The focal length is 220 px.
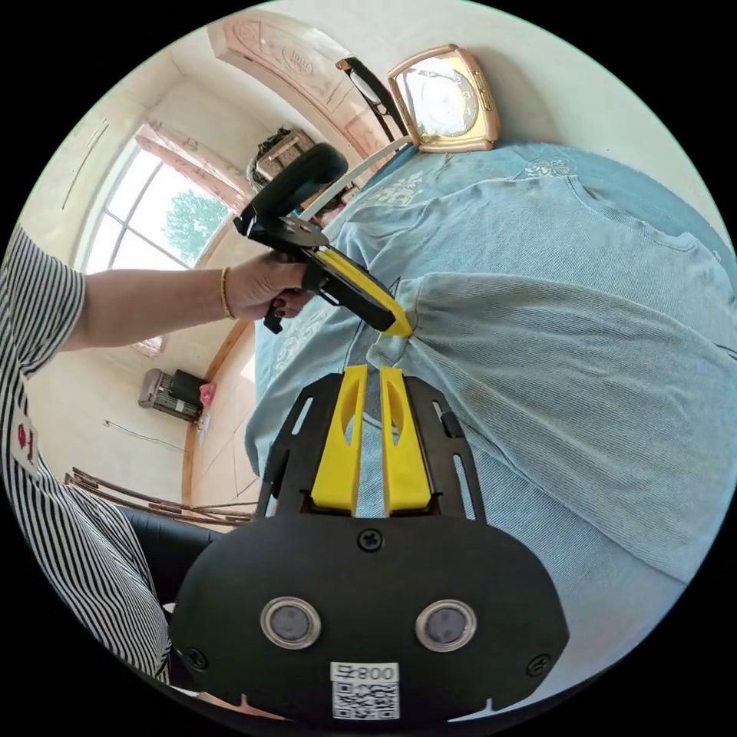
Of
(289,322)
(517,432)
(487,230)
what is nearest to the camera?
(517,432)

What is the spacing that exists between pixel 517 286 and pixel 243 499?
2.144 meters

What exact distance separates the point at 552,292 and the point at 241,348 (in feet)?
11.057

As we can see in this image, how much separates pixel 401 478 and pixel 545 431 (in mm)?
154

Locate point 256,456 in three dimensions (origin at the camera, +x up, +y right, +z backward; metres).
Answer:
(-0.170, -0.239, -0.392)

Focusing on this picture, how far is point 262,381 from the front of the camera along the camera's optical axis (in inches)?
19.29

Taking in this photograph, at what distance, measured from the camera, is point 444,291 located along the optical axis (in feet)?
0.782

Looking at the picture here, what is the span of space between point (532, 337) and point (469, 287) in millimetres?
90

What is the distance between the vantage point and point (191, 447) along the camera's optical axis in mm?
2761

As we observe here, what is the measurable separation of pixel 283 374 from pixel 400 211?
428 mm

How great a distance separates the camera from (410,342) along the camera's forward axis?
256 millimetres

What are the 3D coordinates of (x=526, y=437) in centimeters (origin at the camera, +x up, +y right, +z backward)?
(-5.4, 13.0, -14.9)

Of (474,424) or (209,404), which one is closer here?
(474,424)

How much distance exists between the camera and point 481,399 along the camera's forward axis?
0.186m

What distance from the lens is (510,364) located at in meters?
0.181

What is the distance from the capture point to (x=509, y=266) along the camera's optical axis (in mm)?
220

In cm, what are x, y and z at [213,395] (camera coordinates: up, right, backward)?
(-34.7, -254.5, -289.6)

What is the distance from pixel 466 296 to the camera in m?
0.224

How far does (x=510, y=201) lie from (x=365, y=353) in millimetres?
377

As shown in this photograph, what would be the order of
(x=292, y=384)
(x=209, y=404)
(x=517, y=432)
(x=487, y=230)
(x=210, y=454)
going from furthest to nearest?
(x=209, y=404) > (x=210, y=454) > (x=292, y=384) > (x=487, y=230) > (x=517, y=432)

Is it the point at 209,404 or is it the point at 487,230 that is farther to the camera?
the point at 209,404

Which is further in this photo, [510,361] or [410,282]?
[410,282]

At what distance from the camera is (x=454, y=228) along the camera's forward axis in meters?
0.308
